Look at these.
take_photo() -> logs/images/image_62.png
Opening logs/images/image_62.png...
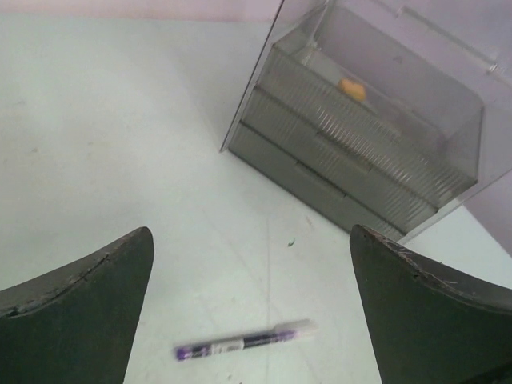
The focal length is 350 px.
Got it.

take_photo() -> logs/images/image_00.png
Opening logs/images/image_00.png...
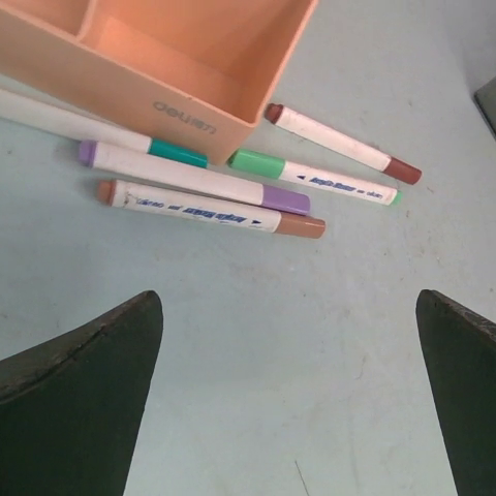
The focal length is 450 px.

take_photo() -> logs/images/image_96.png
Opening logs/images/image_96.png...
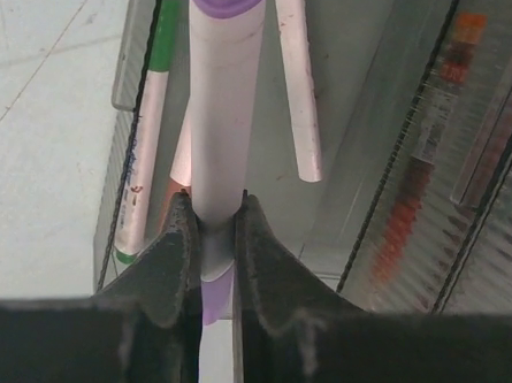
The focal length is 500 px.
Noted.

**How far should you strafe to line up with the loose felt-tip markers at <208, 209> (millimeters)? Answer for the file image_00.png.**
Something like 40 mm left.

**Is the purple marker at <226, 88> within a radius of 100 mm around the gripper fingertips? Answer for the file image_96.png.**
Yes

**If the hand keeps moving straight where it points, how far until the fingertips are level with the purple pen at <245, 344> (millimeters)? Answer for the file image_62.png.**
That'd be 10 mm.

